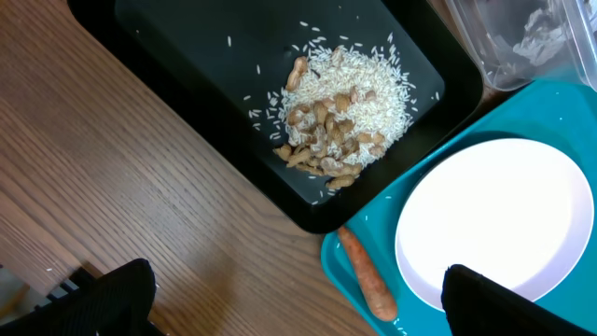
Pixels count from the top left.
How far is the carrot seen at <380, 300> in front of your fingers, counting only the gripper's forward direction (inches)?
~5.4 in
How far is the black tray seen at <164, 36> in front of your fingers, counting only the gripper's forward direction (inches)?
~7.8 in
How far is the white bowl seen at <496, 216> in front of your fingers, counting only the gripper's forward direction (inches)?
~7.0 in
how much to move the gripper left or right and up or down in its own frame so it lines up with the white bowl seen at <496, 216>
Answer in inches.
right 7.7 in / down 4.0 in
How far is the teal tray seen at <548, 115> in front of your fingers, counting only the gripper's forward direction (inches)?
~7.7 in
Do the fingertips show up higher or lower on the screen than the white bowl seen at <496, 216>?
lower
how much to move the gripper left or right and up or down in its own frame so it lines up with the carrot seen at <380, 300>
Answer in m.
right 0.079 m / down 0.173 m
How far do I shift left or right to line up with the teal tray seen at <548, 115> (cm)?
right 22.7 cm
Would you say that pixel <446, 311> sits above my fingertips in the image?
no
